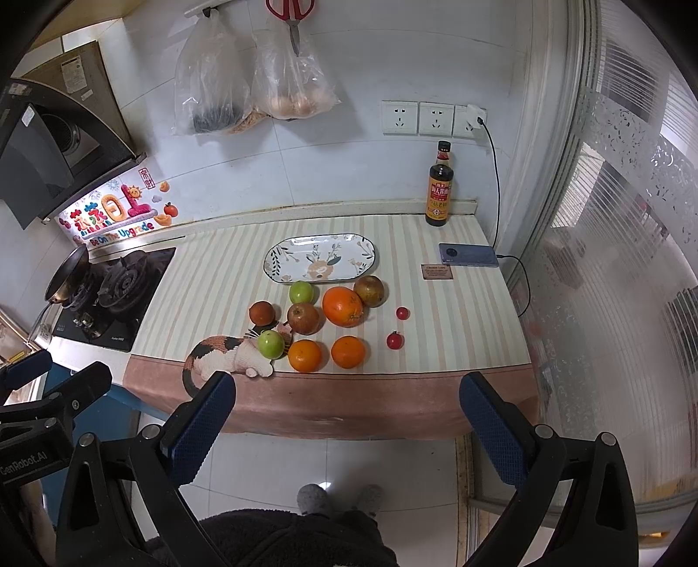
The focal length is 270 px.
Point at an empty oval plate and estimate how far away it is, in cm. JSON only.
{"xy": [279, 257], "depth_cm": 68.9}
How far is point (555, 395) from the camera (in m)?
0.474
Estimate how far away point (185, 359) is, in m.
0.543
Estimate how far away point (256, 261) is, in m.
0.705
